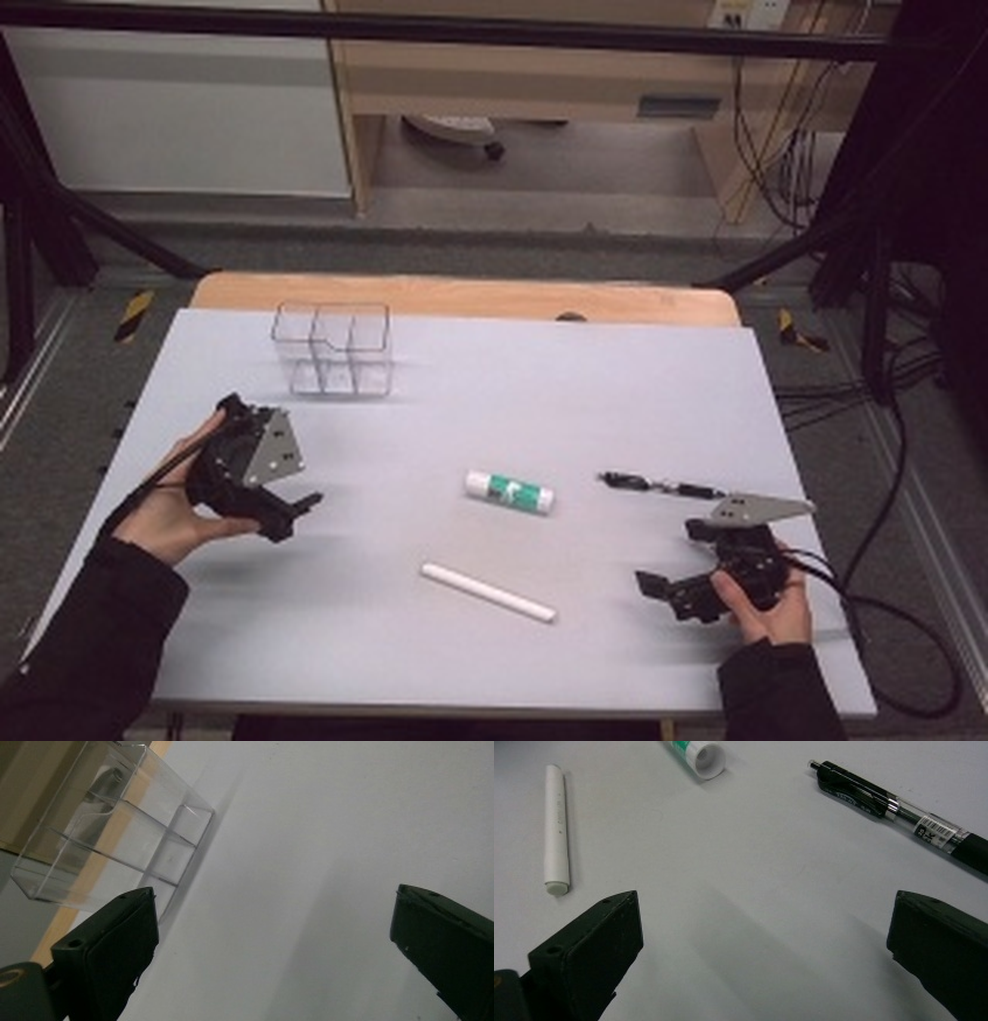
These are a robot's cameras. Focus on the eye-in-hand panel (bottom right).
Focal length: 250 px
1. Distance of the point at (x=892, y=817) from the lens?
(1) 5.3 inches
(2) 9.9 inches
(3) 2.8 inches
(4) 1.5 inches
(1) 5.3 inches
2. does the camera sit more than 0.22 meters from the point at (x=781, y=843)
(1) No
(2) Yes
(1) No
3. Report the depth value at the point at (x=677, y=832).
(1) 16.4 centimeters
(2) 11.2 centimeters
(1) 16.4 centimeters
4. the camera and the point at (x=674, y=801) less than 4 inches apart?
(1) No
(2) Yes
(1) No
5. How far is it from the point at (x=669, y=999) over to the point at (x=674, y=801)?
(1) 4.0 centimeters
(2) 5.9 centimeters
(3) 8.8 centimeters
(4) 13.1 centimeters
(4) 13.1 centimeters
